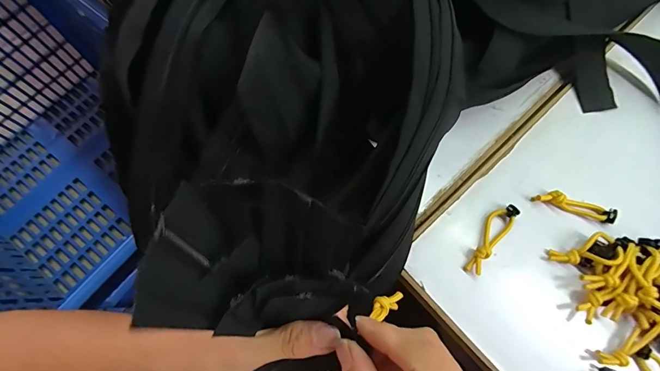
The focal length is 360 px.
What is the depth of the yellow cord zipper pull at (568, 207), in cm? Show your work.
Edges: (534, 195), (615, 220)
Actual span ≈ 6.9 cm
Span in the image = √((615 − 534)² + (220 − 195)²) = 85 px
Depth = focal length × actual span ÷ span in the image = 360 × 6.9 ÷ 85 = 29.2 cm
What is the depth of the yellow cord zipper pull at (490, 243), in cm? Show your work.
Edges: (511, 204), (466, 271)
Actual span ≈ 6.4 cm
Span in the image = √((511 − 466)² + (271 − 204)²) = 81 px
Depth = focal length × actual span ÷ span in the image = 360 × 6.4 ÷ 81 = 28.4 cm
